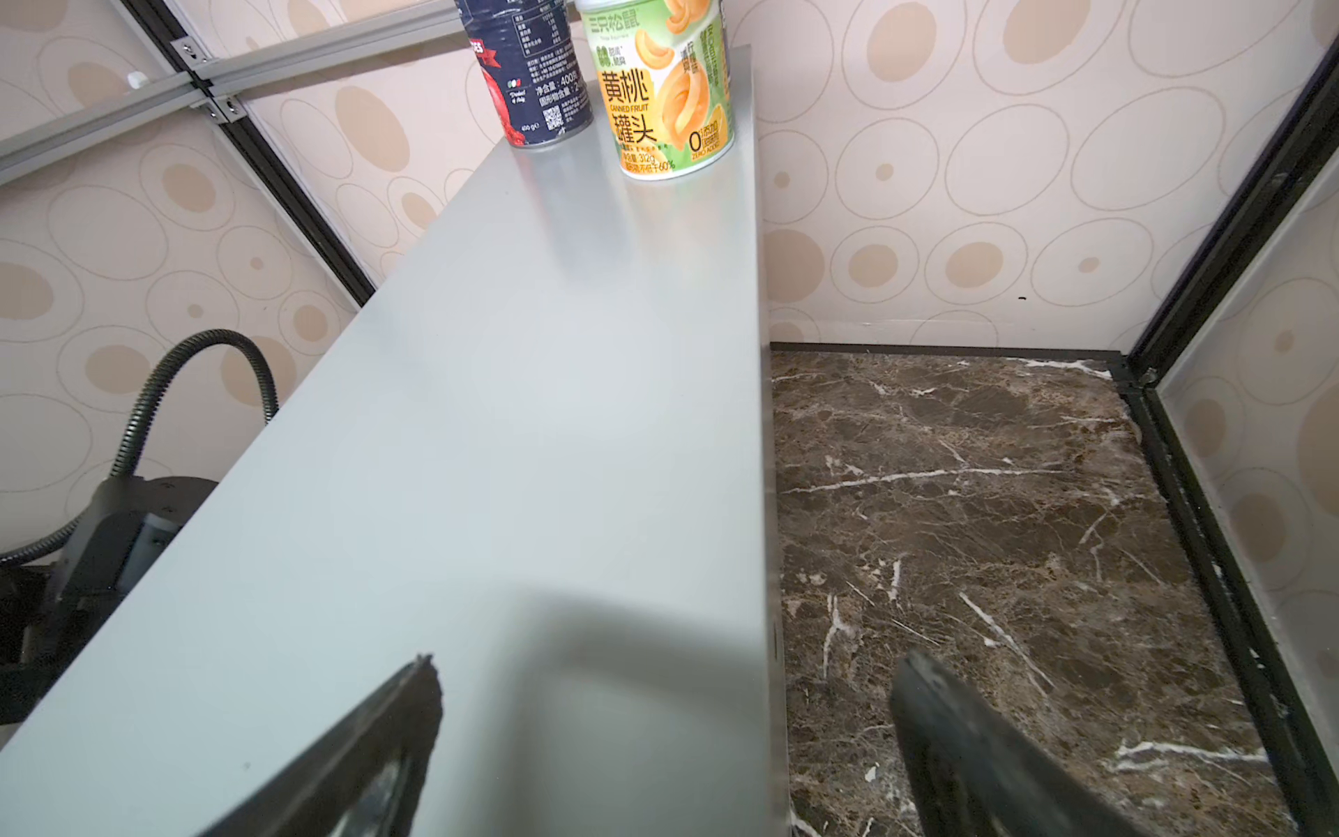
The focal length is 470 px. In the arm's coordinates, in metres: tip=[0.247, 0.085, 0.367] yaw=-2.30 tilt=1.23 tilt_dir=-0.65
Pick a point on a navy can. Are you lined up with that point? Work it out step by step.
Navy can: pixel (518, 33)
Going straight down, the gripper lands at: (673, 694)
Error right in the image ≈ -0.085 m
Error up in the image ≈ 0.355 m
Image right, in the arm's axes = (cos(yaw), sin(yaw)) = (cos(-2.30), sin(-2.30)) = (-0.666, -0.746)
Image up, in the arm's axes = (-sin(yaw), cos(yaw)) = (0.746, -0.666)
Move = error right * image right + error up * image up = -0.085 * (-0.666, -0.746) + 0.355 * (0.746, -0.666) = (0.321, -0.173) m
Goal = tip + move = (0.247, 0.085) + (0.321, -0.173) = (0.568, -0.088) m
Length of the move = sqrt(0.321^2 + (-0.173)^2) = 0.365 m
Lined up (within 0.02 m)? 0.365 >= 0.02, so no
